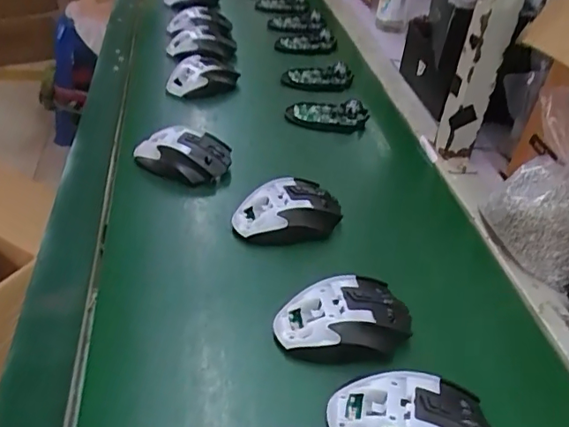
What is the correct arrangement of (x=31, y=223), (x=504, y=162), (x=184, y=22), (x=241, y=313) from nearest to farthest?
(x=241, y=313) < (x=31, y=223) < (x=504, y=162) < (x=184, y=22)

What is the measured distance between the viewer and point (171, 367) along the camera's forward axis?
1.451 ft

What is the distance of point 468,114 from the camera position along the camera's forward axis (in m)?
0.686

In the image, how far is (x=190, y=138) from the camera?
2.073 feet

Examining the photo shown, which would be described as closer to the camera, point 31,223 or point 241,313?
point 241,313

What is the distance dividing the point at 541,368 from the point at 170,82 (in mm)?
606

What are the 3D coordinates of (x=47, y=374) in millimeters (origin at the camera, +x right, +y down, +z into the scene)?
(-181, 123, 410)

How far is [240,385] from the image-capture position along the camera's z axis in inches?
16.69

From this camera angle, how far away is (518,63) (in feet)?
2.152

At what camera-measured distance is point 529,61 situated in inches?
25.85

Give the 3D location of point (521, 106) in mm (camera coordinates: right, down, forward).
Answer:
(307, -138, 695)

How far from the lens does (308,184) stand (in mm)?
587

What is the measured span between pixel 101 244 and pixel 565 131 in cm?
49.1

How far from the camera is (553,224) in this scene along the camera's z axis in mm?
519

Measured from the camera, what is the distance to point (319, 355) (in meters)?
0.441

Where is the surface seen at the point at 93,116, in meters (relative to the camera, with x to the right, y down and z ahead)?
(-0.252, -0.128, 0.706)

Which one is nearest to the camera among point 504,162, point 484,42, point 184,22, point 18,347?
point 18,347

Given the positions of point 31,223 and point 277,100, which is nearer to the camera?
point 31,223

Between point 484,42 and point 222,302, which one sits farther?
point 484,42

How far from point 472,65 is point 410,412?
462 millimetres

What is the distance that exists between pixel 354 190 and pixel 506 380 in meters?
0.411

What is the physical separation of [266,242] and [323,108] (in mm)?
310

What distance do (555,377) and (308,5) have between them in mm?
892
